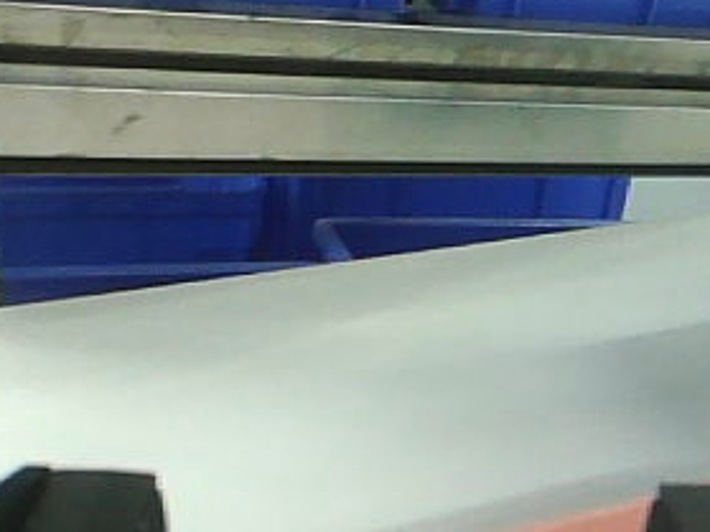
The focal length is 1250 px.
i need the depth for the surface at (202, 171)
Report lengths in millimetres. It's 690 millimetres away.
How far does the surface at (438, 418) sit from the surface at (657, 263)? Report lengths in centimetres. Just about 20.0 centimetres.
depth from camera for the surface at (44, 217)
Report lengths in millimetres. The depth is 1159 millimetres.
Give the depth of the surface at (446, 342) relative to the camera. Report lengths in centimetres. Estimated at 63.5 centimetres.
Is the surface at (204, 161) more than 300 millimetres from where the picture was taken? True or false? True.
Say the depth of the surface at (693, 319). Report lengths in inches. The depth is 26.3 inches.
